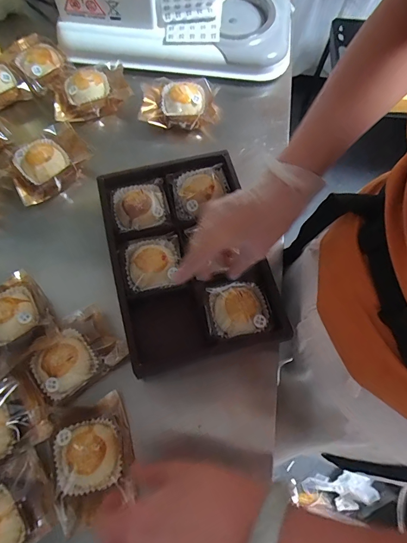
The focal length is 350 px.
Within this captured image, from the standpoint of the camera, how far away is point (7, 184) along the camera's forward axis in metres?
0.511

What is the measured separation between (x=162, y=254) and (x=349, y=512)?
1117 mm

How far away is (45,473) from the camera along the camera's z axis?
0.367m

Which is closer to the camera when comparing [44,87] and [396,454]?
[396,454]

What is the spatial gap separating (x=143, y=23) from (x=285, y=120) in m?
0.292

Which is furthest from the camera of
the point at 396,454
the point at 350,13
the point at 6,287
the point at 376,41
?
the point at 350,13

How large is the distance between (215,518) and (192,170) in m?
0.384

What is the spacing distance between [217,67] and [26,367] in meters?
0.530

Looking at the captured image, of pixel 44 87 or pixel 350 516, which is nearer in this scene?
pixel 44 87

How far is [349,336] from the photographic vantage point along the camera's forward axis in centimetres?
31.8

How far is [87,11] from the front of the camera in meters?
0.560

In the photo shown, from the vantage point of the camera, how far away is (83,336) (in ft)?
1.335

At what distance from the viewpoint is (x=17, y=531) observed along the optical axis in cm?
34.2

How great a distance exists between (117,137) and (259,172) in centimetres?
25.2

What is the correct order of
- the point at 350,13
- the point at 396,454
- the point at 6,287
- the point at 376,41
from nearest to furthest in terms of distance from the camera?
the point at 376,41 < the point at 396,454 < the point at 6,287 < the point at 350,13

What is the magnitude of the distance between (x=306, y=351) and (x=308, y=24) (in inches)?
61.54

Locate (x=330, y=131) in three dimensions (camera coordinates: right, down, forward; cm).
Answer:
(12.1, -13.3, 33.9)

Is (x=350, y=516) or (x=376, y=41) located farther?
(x=350, y=516)

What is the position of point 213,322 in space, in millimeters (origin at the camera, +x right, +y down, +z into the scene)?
(11, 59, 416)

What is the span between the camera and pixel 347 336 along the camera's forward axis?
31.9cm

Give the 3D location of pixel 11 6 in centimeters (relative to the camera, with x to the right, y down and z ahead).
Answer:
(-38.0, -52.3, 67.7)

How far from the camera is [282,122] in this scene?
574 mm

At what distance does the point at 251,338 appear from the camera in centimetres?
41.4
